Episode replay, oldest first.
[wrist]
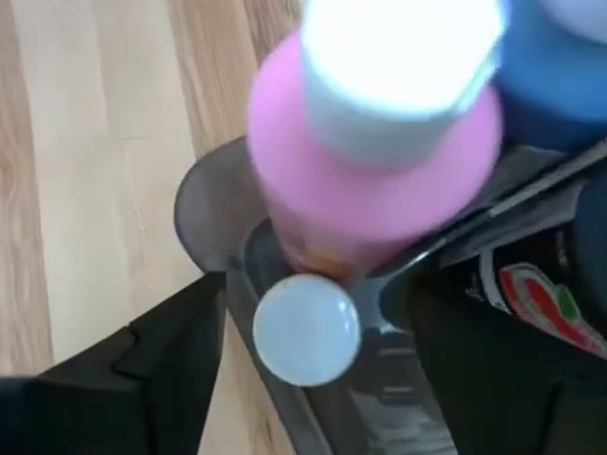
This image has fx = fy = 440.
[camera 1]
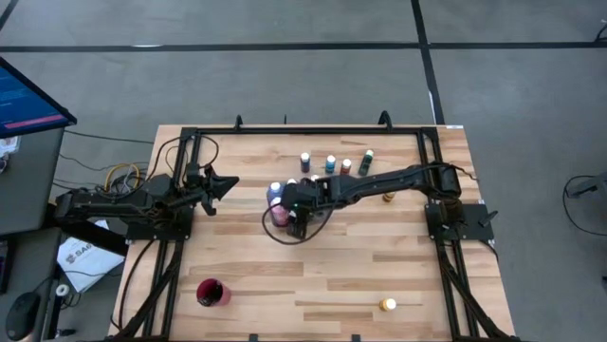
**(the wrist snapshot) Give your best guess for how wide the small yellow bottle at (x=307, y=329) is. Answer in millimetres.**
28 mm

